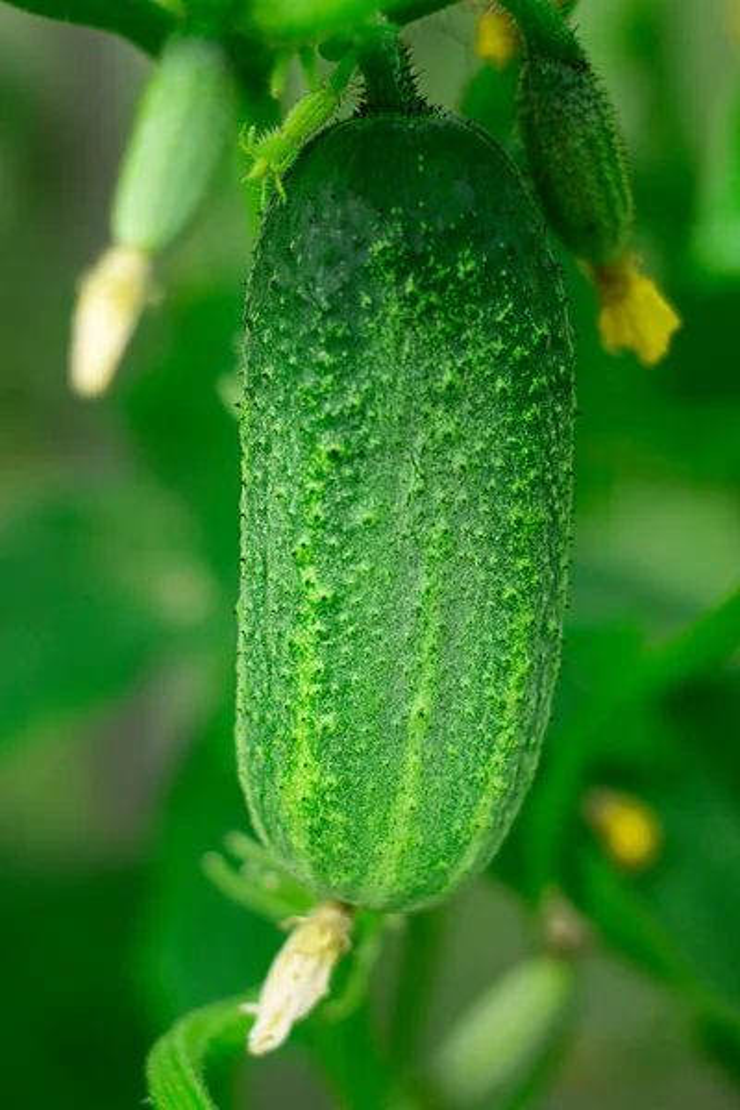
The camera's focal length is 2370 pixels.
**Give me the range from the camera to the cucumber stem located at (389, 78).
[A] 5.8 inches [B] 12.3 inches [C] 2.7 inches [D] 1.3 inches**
[B] 12.3 inches

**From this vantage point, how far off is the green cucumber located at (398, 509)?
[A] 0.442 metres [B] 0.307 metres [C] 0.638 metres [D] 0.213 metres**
[B] 0.307 metres

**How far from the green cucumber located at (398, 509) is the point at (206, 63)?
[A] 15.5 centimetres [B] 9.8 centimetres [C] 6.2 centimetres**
[C] 6.2 centimetres

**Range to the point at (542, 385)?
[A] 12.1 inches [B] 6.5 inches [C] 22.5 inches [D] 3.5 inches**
[A] 12.1 inches

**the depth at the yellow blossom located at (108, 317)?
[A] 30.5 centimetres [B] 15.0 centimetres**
[A] 30.5 centimetres

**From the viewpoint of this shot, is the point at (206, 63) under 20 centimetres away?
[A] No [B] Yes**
[A] No

